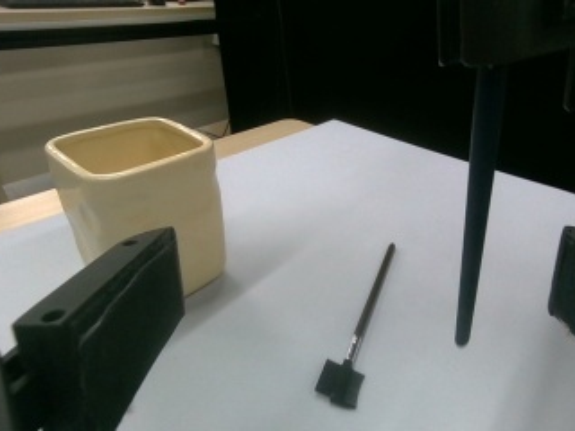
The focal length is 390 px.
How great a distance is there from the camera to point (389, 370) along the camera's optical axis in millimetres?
236

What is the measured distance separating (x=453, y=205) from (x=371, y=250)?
13.1cm

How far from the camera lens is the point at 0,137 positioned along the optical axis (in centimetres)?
131.1

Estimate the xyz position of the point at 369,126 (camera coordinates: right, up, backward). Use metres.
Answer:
(0.261, 0.281, -1.213)

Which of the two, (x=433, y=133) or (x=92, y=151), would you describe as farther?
(x=433, y=133)

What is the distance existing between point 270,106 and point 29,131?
2.631 feet

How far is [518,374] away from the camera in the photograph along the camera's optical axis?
23.0cm

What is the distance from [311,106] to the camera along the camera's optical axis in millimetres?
1412

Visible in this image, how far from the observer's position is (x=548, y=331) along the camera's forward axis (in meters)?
0.258

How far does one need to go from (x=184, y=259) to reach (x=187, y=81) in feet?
5.153

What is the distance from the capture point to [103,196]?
222 millimetres

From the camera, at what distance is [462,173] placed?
0.477 m

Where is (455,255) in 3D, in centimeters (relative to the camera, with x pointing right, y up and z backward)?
(15.0, -3.6, -33.4)

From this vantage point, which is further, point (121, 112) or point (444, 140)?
point (121, 112)

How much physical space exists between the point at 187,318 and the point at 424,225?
236mm

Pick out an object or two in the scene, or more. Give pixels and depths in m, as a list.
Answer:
- small brush (363, 324): 0.265 m

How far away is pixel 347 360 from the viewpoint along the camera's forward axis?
23.9 cm

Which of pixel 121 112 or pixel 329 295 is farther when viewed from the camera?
pixel 121 112
